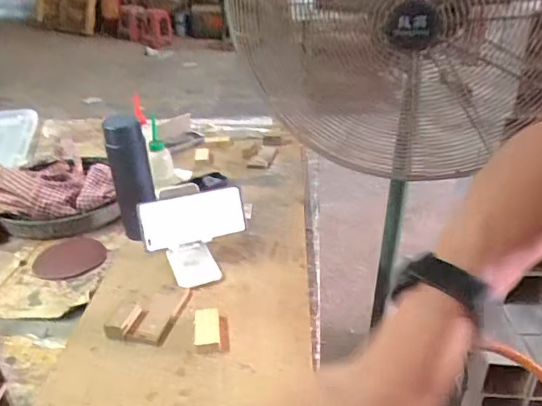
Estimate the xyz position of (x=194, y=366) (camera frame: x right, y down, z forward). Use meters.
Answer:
(-0.093, 0.199, 0.563)

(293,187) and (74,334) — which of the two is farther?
(293,187)

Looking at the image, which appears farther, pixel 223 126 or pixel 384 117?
pixel 223 126

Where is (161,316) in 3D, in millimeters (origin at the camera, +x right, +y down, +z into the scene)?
(-152, 158, 642)

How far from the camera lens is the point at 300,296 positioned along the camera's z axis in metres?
0.70

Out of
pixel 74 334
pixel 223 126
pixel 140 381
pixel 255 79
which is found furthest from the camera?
pixel 223 126

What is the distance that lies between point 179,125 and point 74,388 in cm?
83.3

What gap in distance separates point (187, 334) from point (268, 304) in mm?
130

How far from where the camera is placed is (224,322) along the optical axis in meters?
0.62

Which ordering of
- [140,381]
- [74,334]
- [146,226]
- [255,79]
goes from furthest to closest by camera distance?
[255,79], [146,226], [74,334], [140,381]

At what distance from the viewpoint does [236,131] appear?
1.30m

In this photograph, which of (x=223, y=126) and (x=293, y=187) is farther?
(x=223, y=126)

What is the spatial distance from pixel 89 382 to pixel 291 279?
31.9 cm

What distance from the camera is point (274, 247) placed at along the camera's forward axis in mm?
789

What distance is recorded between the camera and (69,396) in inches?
21.08

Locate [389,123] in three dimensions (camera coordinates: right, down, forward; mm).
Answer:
(185, -125, 725)

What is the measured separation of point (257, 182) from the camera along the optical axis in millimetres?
1006

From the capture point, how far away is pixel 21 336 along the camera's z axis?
0.65 meters

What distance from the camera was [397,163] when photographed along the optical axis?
78.7 centimetres

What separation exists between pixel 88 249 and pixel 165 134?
19.18 inches

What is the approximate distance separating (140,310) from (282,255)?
0.809 ft

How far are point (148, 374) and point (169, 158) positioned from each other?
0.50 meters

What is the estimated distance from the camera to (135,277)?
0.74 m
